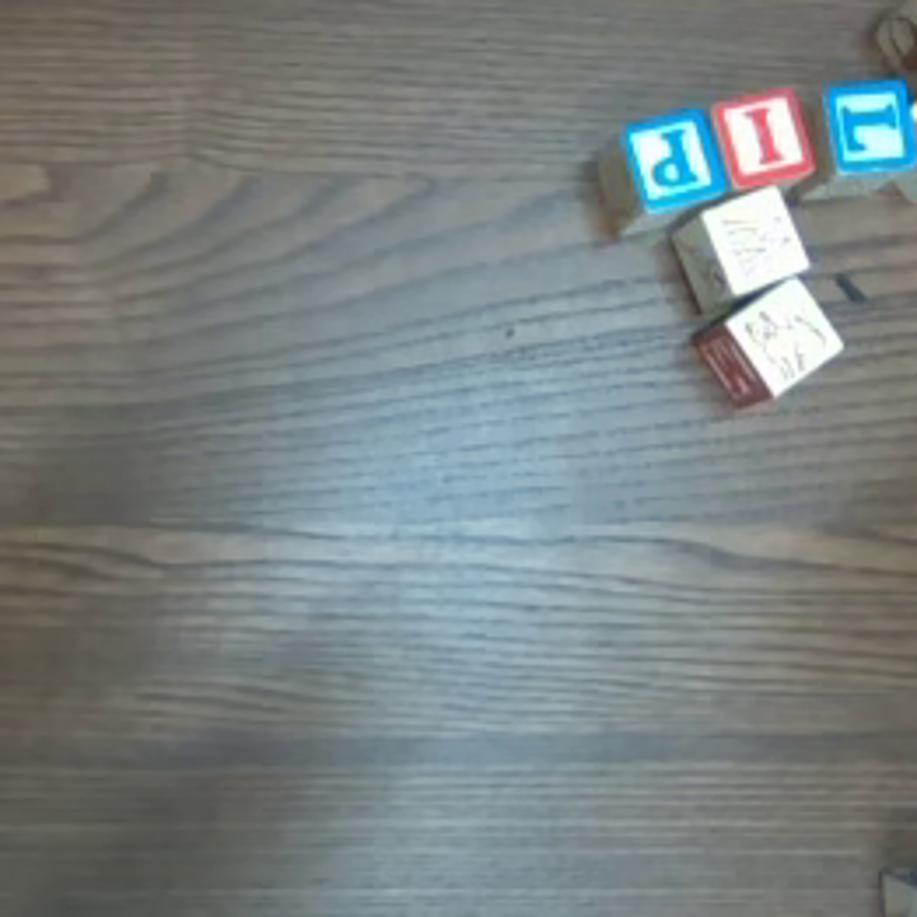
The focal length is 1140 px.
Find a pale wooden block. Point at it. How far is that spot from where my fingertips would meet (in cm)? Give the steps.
Where the fingertips would meet: at (367, 898), depth ≈ 9.5 cm
Pale wooden block: at (743, 250), depth ≈ 37.7 cm
Forward = object depth − fingertip depth = 37.7 − 9.5 = 28.2 cm
Right of the fingertips ≈ 12.2 cm
Down from the fingertips ≈ -11.6 cm
Straight-line distance = √(forward² + right² + down²) = √(28.2² + 12.2² + (-11.6)²) = 32.8 cm
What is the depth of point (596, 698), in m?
0.393
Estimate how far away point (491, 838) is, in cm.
38.6
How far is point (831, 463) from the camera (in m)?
0.407
